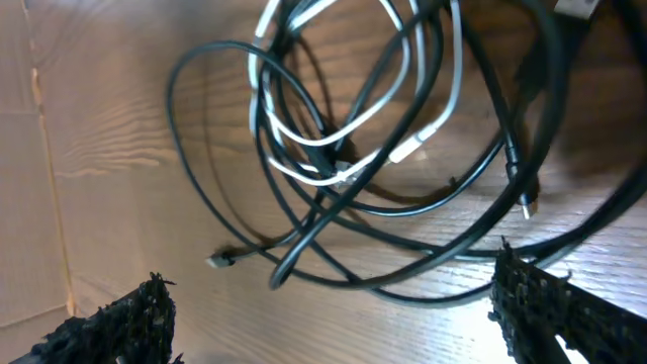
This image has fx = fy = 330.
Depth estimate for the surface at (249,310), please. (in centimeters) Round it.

28 cm

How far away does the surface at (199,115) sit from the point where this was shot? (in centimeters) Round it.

29 cm

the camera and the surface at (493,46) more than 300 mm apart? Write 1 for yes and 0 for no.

0

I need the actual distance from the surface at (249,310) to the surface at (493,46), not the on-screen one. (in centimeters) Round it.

26 cm

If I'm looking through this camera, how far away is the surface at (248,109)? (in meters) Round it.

0.25 m

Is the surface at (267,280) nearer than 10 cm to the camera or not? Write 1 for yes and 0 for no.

0

